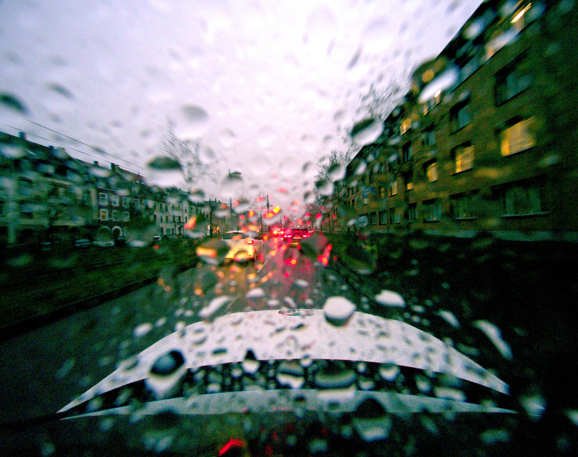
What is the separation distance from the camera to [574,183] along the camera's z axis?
31.7 ft

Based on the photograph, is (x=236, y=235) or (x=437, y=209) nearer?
(x=236, y=235)

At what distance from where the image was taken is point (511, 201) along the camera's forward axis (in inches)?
505

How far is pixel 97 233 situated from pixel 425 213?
5375 centimetres

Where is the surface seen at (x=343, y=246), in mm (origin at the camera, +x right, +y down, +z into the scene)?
(3383, 1302, 14482)

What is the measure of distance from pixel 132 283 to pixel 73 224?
4381 cm

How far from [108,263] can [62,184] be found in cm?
3667

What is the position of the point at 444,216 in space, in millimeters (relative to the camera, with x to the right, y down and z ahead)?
(12723, -928, 18192)

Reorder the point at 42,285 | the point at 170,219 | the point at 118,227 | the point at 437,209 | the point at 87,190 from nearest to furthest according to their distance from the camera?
the point at 42,285, the point at 437,209, the point at 87,190, the point at 118,227, the point at 170,219

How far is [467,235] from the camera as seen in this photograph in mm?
15754

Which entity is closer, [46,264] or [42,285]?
[42,285]

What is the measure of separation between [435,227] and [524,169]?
8.35 metres

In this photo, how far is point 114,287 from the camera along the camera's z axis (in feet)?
18.1

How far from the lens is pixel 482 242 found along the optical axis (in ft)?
39.6

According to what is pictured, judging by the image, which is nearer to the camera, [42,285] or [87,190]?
[42,285]

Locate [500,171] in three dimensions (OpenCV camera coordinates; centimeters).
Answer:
(1252, -331, 1306)

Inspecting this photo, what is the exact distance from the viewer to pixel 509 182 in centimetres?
1261

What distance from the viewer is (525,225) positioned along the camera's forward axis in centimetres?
1179

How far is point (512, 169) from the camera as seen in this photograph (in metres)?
12.4

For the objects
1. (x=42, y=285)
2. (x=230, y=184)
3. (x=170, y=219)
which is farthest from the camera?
(x=170, y=219)

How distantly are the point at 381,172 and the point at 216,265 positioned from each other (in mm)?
7490

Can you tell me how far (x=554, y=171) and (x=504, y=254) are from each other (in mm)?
6145

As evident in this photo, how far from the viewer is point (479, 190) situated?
14.7 meters
